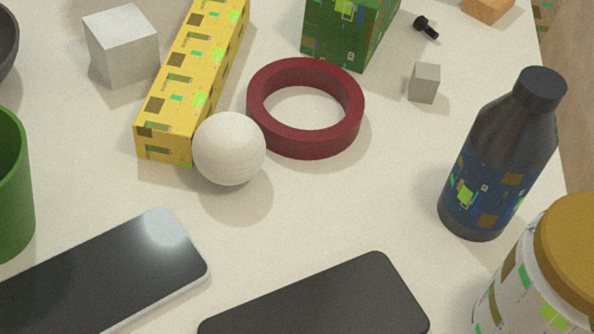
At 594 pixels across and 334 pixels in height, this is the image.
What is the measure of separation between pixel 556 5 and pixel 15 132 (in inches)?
85.95

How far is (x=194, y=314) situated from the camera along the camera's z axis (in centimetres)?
41.8

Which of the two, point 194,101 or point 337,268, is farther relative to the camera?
point 194,101

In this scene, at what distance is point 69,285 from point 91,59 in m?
0.23

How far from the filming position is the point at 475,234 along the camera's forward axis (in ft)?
1.54

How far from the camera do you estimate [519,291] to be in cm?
35.7

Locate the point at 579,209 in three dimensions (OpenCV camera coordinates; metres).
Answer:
(0.161, 0.024, 0.353)

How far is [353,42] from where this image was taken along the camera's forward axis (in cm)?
56.1

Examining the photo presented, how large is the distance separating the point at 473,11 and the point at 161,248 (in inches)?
16.52

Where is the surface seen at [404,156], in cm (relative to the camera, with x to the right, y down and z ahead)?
(9.1, -0.9, 52.6)

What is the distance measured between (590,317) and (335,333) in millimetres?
157

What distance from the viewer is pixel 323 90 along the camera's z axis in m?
0.56

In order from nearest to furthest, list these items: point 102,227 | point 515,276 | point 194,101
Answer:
point 515,276, point 102,227, point 194,101

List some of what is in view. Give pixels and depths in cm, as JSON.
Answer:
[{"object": "block", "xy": [423, 83], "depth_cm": 55.0}, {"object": "bottle", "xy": [502, 156], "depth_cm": 40.3}]

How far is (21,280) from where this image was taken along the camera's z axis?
412 mm

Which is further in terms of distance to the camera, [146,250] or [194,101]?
[194,101]

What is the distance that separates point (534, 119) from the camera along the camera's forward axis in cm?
38.9

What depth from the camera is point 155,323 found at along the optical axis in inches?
16.20
